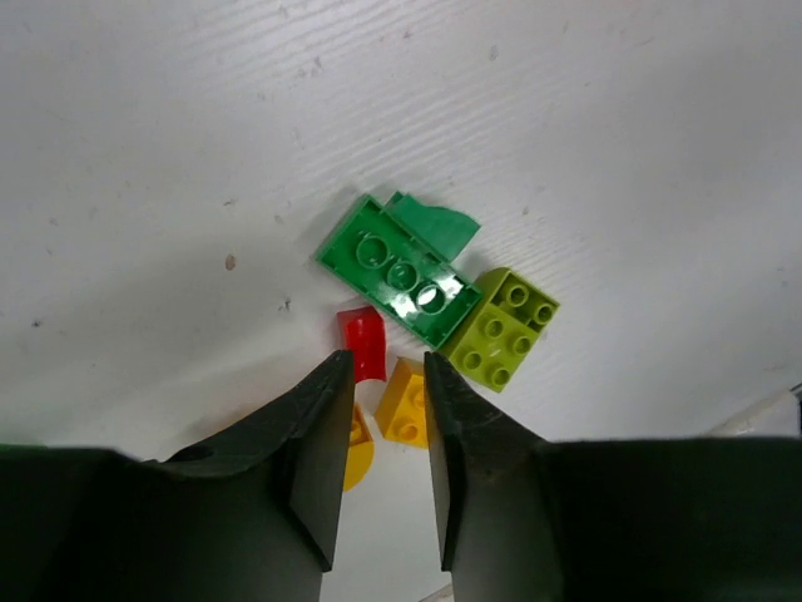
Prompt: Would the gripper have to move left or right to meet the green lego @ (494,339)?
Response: right

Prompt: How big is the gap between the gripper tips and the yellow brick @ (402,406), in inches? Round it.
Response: 2 inches

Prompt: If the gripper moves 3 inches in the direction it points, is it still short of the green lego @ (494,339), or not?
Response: nope

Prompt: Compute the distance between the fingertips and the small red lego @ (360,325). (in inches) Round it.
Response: 2 inches

